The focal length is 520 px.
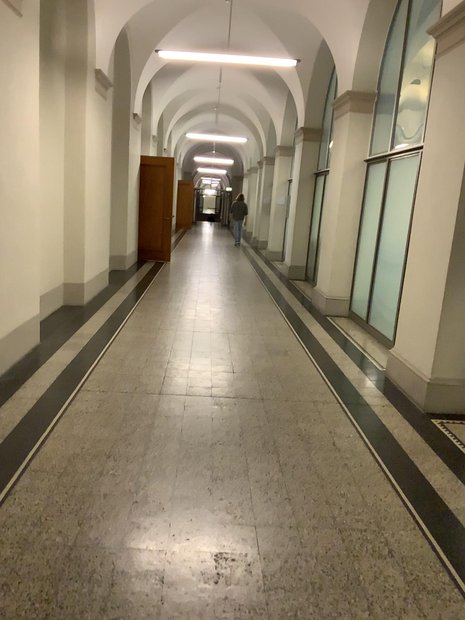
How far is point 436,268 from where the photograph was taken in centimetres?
412

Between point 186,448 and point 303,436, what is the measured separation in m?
0.80

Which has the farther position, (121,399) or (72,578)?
(121,399)

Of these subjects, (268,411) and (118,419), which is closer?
(118,419)

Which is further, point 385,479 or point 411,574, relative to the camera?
point 385,479

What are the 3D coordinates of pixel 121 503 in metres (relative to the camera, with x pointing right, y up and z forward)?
(-0.55, -0.96, 2.53)

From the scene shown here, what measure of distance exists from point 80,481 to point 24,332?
7.50ft

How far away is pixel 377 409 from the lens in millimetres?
4004

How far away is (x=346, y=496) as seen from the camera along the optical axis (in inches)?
108

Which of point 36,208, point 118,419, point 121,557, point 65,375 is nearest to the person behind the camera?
point 121,557

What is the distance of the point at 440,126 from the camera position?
4.14 m

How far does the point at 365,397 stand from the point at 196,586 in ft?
8.36

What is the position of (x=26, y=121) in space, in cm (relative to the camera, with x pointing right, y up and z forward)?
(-162, 147, 405)

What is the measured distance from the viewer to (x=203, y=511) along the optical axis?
8.30ft

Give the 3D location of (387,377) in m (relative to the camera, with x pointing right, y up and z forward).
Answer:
(1.42, -0.64, 4.78)

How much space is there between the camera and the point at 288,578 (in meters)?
2.11

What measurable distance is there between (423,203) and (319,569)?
3.19m

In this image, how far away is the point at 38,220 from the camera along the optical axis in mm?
4805

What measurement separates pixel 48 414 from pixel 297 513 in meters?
1.83

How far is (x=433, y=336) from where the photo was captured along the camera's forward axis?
12.7 feet

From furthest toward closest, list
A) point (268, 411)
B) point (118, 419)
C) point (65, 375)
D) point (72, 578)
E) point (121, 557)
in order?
point (65, 375), point (268, 411), point (118, 419), point (121, 557), point (72, 578)

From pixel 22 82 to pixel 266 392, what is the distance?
3.05m

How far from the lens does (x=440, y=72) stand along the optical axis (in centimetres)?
416
